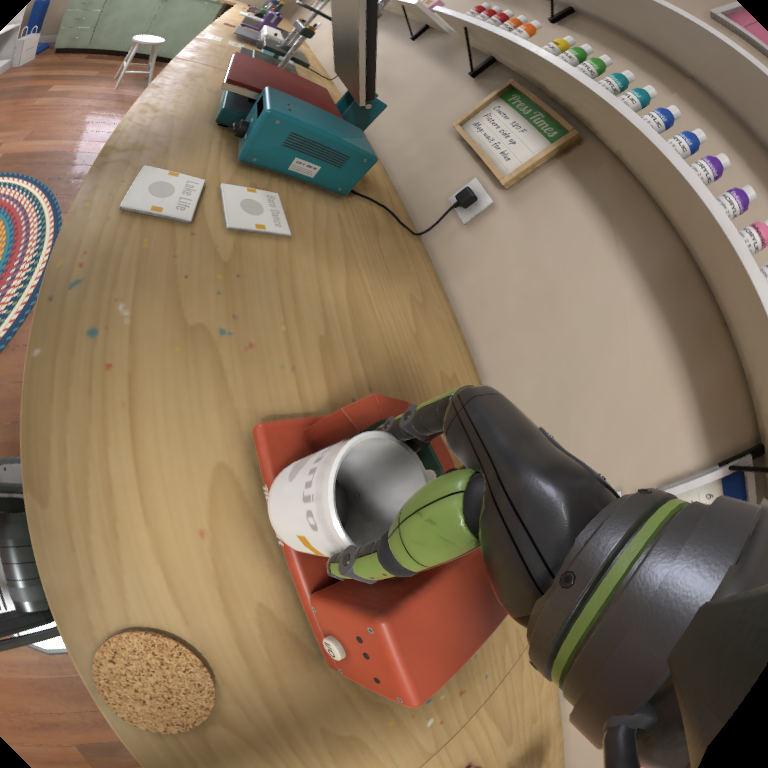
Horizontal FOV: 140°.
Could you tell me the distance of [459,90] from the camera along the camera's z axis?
1.813 feet

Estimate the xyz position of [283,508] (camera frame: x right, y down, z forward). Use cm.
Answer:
(-6.5, 8.1, 18.6)

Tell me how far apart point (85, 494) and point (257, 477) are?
0.496ft

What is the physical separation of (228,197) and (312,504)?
1.302ft

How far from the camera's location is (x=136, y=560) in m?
0.15

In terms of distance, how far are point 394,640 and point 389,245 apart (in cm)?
59.1

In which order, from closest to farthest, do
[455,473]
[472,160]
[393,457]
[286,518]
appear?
[455,473] < [286,518] < [393,457] < [472,160]

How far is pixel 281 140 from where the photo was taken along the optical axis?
1.172 ft

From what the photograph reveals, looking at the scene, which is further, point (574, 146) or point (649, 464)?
point (574, 146)

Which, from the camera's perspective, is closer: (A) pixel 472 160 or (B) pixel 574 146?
(B) pixel 574 146

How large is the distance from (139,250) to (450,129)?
0.74 metres

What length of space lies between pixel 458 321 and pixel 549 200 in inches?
12.28

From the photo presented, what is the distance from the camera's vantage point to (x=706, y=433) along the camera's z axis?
0.962 ft

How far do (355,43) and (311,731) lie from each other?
2.967 feet

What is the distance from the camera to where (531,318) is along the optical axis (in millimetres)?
514

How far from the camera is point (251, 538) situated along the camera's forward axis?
0.22 metres

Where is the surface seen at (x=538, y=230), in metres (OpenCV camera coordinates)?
(0.286, -0.284, 0.485)

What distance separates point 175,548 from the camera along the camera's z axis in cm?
17.9

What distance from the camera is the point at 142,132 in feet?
0.86

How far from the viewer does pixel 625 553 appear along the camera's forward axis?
4.3 cm

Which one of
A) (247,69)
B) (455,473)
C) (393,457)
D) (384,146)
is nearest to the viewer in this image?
(455,473)

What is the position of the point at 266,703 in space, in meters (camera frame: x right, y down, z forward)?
(-0.100, 0.272, 0.154)

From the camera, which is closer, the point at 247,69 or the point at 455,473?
the point at 455,473
